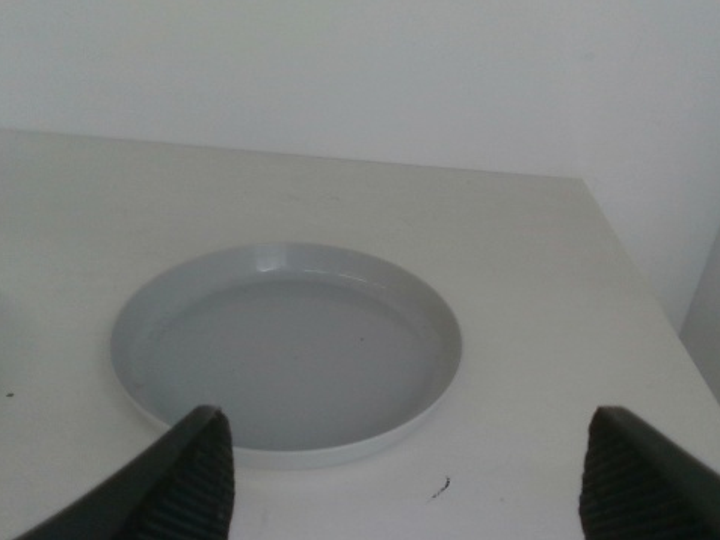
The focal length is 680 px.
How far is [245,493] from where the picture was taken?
0.305 m

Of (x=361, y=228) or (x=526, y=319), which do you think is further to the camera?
(x=361, y=228)

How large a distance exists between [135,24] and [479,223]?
0.337 metres

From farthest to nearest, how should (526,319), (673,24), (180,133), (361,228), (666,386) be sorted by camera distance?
(180,133) > (673,24) > (361,228) > (526,319) > (666,386)

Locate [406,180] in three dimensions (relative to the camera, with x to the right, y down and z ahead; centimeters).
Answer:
(4.2, -8.1, 61.7)

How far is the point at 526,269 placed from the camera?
49.6 cm

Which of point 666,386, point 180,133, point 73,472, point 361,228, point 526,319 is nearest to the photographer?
point 73,472

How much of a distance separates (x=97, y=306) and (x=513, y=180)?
0.388m

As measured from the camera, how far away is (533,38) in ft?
1.913

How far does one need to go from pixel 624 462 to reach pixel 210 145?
59.0 centimetres

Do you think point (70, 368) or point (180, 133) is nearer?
point (70, 368)

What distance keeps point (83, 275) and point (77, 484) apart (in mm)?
177

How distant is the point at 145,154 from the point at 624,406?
454mm

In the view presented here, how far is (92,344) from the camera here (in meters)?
0.387

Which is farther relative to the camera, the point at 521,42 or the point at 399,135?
the point at 399,135

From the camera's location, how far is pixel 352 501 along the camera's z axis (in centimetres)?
30.6

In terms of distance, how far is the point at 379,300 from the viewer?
44.2cm

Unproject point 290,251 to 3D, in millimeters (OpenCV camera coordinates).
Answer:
(-46, -13, 459)

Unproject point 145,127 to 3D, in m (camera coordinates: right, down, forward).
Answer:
(-0.198, -0.132, 0.638)

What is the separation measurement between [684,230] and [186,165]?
487mm

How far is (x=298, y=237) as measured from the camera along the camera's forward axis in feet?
1.683

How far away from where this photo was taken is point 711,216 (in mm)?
671

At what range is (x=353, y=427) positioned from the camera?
13.55 inches
